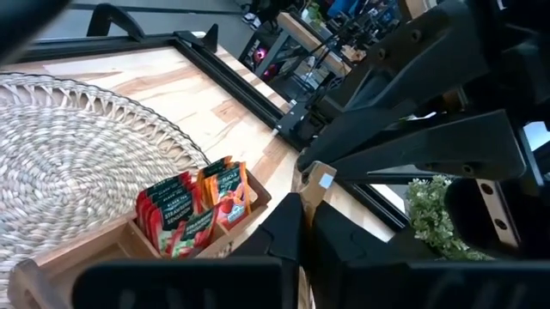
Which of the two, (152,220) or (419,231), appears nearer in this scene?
(152,220)

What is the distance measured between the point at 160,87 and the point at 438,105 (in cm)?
48.4

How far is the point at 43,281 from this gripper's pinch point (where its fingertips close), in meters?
0.183

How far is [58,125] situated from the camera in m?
0.326

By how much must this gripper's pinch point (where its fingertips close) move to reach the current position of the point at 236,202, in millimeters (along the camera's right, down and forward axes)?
(-59, 37, 234)

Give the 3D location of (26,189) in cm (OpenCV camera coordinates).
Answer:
(-23.8, 3.1, 26.2)

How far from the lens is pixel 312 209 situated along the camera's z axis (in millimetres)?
89

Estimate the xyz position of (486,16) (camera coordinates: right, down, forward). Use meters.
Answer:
(0.078, -0.052, 0.102)

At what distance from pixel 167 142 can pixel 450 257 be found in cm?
51.1

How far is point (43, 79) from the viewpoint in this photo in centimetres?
35.7

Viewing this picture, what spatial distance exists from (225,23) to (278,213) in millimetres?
3401

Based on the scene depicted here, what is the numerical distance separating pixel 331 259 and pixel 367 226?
0.571m

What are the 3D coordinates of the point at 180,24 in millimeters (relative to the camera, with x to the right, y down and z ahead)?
(-868, -1205, 2513)

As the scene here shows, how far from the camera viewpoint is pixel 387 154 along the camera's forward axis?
4.44 inches

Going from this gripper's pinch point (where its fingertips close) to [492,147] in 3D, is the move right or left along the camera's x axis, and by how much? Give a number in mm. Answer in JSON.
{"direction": "right", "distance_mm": 72}

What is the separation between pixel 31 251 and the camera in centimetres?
23.5

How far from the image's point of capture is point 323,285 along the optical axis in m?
0.074

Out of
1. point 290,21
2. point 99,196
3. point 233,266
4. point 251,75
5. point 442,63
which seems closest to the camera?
point 233,266

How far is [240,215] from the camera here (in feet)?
1.147

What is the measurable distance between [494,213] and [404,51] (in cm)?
9.1

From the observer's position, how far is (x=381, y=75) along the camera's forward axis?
13.9cm

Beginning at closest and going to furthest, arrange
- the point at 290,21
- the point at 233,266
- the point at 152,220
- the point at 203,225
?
the point at 233,266, the point at 152,220, the point at 203,225, the point at 290,21

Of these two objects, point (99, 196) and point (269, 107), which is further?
point (269, 107)

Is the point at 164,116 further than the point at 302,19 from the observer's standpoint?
No

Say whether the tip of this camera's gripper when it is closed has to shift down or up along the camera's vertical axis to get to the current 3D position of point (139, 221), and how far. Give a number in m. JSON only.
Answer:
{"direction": "down", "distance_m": 0.039}

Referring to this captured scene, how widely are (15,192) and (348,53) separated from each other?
1.891 metres

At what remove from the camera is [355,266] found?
0.054 metres
